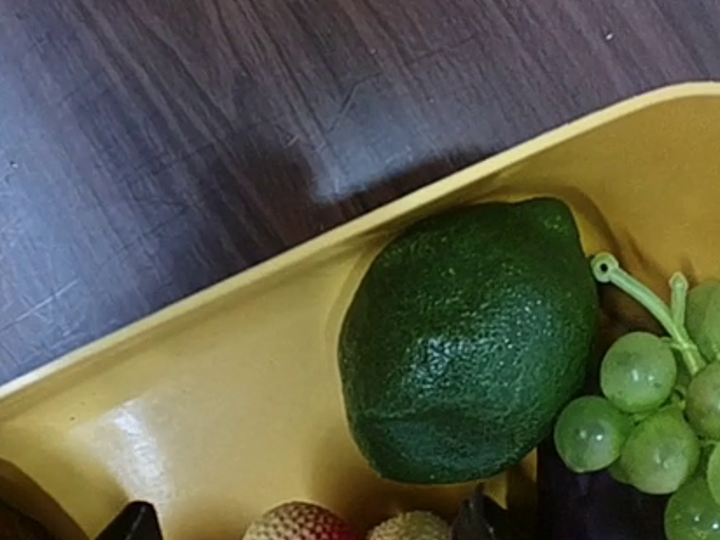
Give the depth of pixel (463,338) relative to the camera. 13.1cm
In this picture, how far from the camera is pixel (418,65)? 19.0cm
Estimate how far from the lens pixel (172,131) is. 18.6cm
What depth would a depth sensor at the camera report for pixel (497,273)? 13.3cm
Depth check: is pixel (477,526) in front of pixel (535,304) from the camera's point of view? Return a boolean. True
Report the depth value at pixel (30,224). 18.5cm
